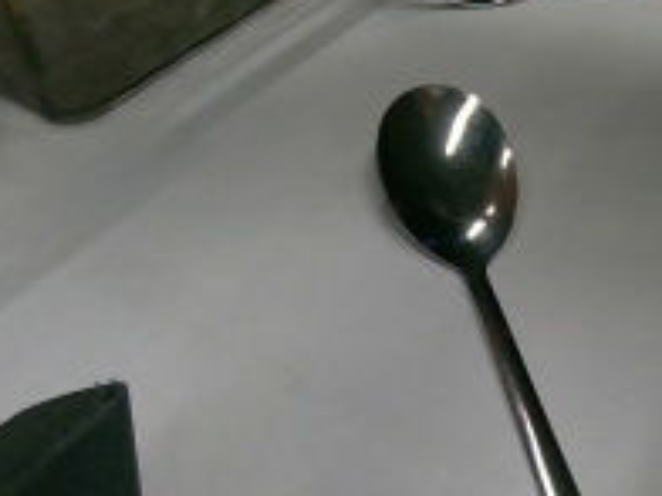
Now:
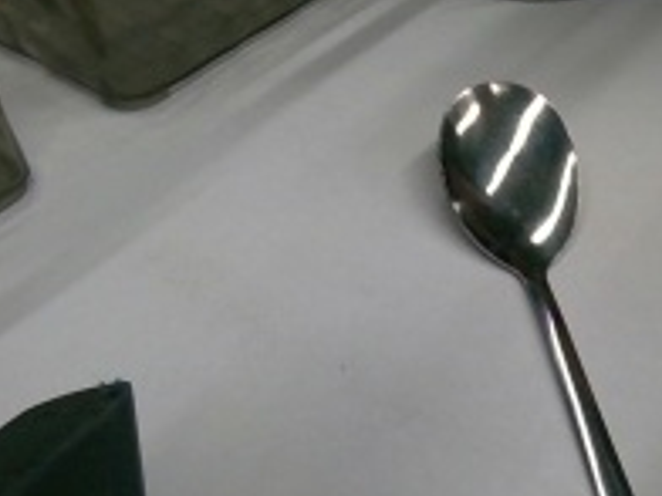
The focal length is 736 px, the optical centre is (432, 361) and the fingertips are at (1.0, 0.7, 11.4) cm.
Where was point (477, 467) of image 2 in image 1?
[421, 459]
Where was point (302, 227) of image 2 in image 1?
[244, 232]
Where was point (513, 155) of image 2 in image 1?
[449, 155]
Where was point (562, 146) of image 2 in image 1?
[498, 145]
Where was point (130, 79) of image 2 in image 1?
[71, 94]
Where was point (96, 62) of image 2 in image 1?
[35, 78]
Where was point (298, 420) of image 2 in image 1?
[244, 420]
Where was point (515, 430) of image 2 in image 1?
[457, 421]
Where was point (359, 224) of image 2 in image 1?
[300, 227]
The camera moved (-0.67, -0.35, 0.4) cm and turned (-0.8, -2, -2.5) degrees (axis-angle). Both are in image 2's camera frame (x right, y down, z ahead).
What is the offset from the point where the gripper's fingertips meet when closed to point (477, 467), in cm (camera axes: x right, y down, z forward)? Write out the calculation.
In image 1: (421, 459)
Lens distortion: small
Corrected for the turn = (421, 459) rotated by (0.8, 2, 2.5) degrees = (443, 449)
Disparity in x = 443 - 477 = -34 px
Pixels from centre = 443 - 432 = 11 px
Depth = (focal length * move right - pixels from centre * move ahead) / disparity = (736 * (-0.67) - 11 * 0.4) / (-34) = (-493.12 - 4.4) / (-34) = -497.52 / (-34) = 14.6 cm
Right of the camera = (x - centre x) * depth / focal length = (477 - 432) * 14.6 / 736 = 0.9 cm
Down from the camera = (y - centre y) * depth / focal length = (467 - 361) * 14.6 / 736 = 2.1 cm
Offset = (right, down, depth) - fingertips = (0.9, 2.1, 14.6) - (1.0, 0.7, 11.4) = (-0.1, 1.4, 3.2) cm
Between the fingers? no
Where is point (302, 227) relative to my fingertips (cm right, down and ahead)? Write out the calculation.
In image 1: (244, 232)
Lens distortion: small
Corrected for the turn = (244, 232) rotated by (0.8, 2, 2.5) degrees = (277, 215)
Disparity in x = 277 - 302 = -25 px
Pixels from centre = 277 - 432 = -155 px
Depth = (focal length * move right - pixels from centre * move ahead) / disparity = (736 * (-0.67) - (-155) * 0.4) / (-25) = (-493.12 - (-62)) / (-25) = -431.12 / (-25) = 17.2 cm
Right of the camera = (x - centre x) * depth / focal length = (302 - 432) * 17.2 / 736 = -3.0 cm
Down from the camera = (y - centre y) * depth / focal length = (227 - 361) * 17.2 / 736 = -3.1 cm
Offset = (right, down, depth) - fingertips = (-3.0, -3.1, 17.2) - (1.0, 0.7, 11.4) = (-4.0, -3.8, 5.8) cm
Between the fingers? no
